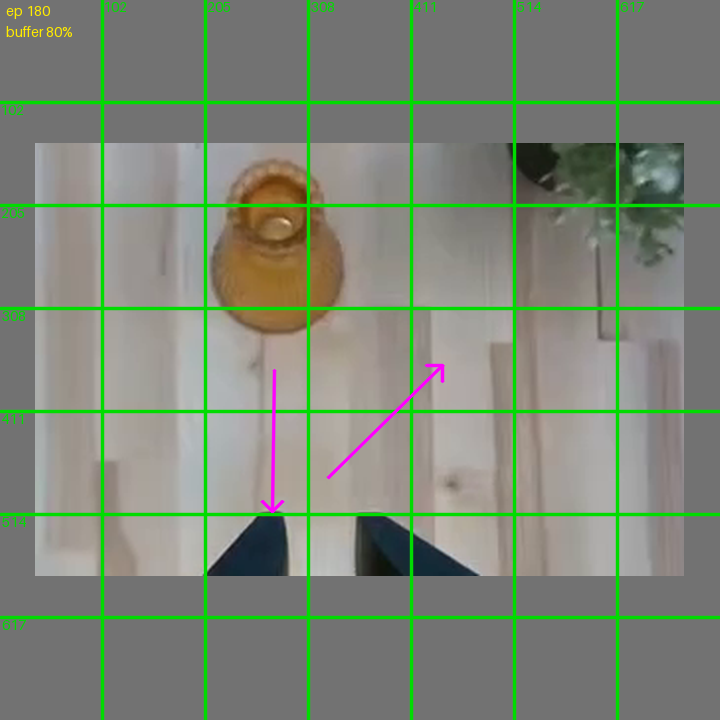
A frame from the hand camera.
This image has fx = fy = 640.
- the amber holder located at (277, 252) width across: 6.3 cm
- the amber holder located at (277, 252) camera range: 27.4 cm
